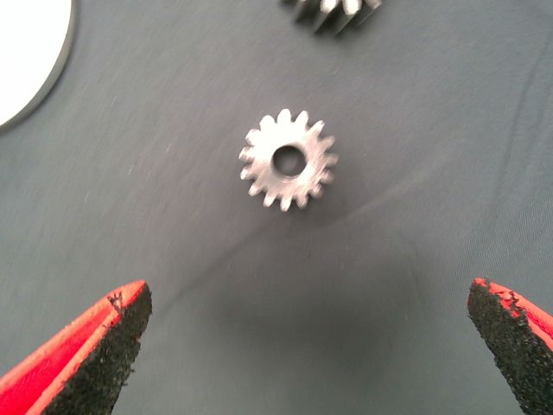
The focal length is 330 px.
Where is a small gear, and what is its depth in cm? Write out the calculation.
Location: (285, 133)
Endpoints: (250, 132), (321, 183)
Size in pixels = sqrt((321 - 250)**2 + (183 - 132)**2) = 87 px
True size ~ 3.7 cm
Distance from the camera = focal length * true size / size in pixels = 330 * 3.7 / 87 = 14.0 cm
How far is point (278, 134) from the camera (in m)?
0.135
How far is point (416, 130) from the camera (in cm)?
15.8
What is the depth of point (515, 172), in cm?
16.5
